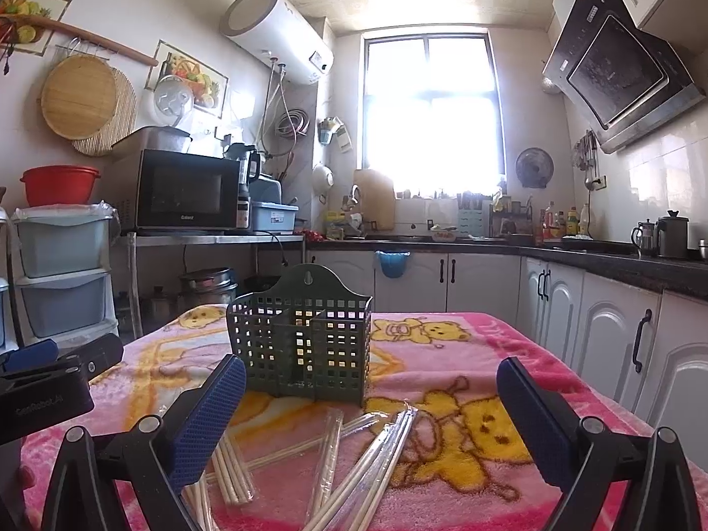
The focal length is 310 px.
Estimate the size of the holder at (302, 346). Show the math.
Real span ≈ 17.5 cm
Opposite edges: (291, 396), (306, 263)
Apparent span = sqrt((306 - 291)^2 + (396 - 263)^2) = 134 px
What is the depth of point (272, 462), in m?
0.229
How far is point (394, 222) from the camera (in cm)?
225.2
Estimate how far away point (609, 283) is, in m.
0.583
